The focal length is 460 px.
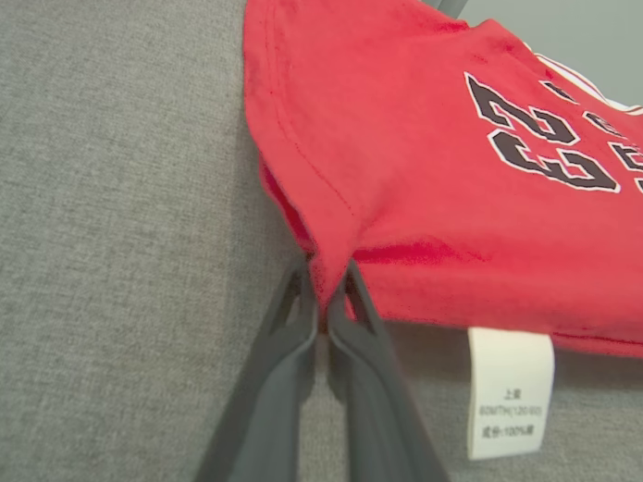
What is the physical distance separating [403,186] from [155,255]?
9.6 centimetres

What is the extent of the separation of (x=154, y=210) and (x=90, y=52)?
86 millimetres

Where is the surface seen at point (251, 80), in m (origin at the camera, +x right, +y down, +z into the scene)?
(-0.031, -0.071, 0.198)

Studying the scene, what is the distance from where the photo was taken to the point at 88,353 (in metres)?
0.11

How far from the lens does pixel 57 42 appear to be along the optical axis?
0.17 metres

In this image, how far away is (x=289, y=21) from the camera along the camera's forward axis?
25.0 cm

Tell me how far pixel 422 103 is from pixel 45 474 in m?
0.21

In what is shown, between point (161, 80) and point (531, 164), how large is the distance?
17.7cm

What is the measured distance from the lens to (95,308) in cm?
11.8

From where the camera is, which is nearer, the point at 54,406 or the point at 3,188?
the point at 54,406

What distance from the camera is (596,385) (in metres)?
0.17

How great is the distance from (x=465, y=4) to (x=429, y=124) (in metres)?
0.52

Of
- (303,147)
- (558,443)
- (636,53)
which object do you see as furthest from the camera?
(636,53)

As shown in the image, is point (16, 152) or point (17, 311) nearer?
point (17, 311)

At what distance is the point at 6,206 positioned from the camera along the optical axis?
0.408ft

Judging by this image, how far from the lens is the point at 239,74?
0.21 metres

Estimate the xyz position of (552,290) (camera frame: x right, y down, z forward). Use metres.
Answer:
(0.075, 0.016, 0.146)

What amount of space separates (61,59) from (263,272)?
117mm

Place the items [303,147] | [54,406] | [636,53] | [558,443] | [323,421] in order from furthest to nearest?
[636,53] > [303,147] > [558,443] > [323,421] > [54,406]

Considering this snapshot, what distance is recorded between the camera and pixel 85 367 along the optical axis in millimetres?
109

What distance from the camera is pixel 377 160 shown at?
18.1 centimetres

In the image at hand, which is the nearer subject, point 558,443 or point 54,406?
point 54,406

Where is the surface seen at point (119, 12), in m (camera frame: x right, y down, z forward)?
(-0.093, -0.106, 0.204)
